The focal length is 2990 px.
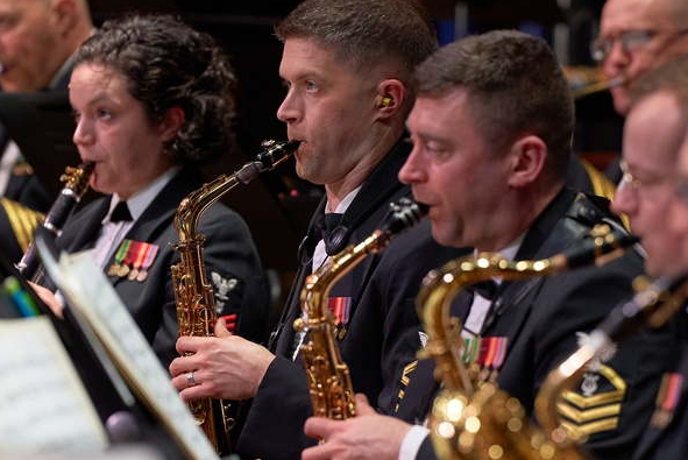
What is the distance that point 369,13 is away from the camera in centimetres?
708

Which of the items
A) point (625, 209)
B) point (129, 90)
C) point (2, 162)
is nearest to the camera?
point (625, 209)

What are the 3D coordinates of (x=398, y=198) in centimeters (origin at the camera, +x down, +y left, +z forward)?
(-7, -12, 680)

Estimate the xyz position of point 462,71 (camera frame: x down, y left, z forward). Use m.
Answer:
(-0.31, -0.23, 5.86)

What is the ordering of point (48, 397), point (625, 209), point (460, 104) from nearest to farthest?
point (48, 397)
point (625, 209)
point (460, 104)

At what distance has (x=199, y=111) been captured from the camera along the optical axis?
7.78 m

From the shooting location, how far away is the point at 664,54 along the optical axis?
10477 millimetres

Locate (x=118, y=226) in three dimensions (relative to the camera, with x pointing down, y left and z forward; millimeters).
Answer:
(-9, 587, 7788)

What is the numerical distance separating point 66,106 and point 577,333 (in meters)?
3.57

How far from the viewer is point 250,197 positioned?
814cm

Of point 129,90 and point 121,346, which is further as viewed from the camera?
point 129,90

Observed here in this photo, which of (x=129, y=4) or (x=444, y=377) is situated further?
(x=129, y=4)

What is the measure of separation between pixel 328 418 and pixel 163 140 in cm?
197

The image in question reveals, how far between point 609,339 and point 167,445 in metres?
0.68

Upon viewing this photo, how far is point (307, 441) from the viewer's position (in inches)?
249

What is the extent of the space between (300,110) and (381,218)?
461mm

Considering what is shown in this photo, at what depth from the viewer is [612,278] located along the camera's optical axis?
5375 millimetres

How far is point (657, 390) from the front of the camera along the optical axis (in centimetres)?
506

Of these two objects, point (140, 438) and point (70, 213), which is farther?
point (70, 213)

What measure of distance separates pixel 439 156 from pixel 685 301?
1100 mm

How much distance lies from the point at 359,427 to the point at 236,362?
1065 millimetres

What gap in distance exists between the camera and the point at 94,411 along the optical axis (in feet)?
13.5

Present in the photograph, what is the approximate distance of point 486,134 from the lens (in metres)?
5.80
